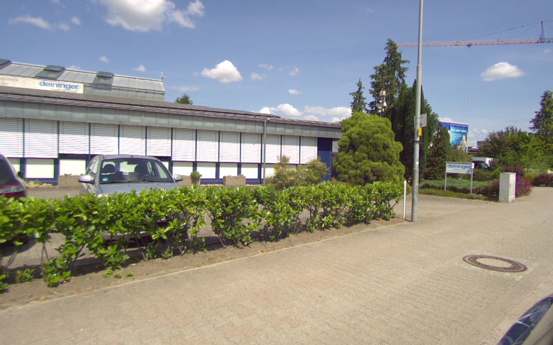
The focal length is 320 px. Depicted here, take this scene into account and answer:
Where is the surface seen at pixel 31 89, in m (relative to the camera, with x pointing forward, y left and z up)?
(15.24, 12.00, 3.94)

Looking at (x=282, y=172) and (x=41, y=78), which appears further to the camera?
(x=41, y=78)

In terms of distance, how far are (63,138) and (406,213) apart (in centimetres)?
1312

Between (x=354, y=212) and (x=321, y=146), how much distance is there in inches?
434

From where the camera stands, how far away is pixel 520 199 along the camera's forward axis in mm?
12805

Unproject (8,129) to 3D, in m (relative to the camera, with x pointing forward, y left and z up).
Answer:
(12.03, 10.33, 1.61)

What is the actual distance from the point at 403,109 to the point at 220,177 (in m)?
11.2

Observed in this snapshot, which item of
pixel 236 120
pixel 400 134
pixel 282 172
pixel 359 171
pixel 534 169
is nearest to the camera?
pixel 282 172

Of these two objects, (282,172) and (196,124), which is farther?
(196,124)

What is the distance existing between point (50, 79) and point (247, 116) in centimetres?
1289

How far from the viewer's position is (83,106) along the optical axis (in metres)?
12.7

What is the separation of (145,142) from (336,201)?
10489mm

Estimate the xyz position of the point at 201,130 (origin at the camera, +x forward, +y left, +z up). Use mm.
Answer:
(15137, 3598, 1942)

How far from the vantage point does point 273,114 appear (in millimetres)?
16798

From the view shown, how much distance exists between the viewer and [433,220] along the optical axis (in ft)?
26.0

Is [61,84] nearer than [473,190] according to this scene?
No

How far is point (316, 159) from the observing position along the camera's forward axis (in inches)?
585

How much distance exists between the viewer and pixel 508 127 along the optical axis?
3736 cm

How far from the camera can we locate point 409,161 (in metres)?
16.9

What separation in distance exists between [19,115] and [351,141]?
45.1 ft

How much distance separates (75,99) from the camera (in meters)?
12.8

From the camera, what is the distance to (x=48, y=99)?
12154mm

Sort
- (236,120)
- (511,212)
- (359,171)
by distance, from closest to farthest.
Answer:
(511,212)
(359,171)
(236,120)
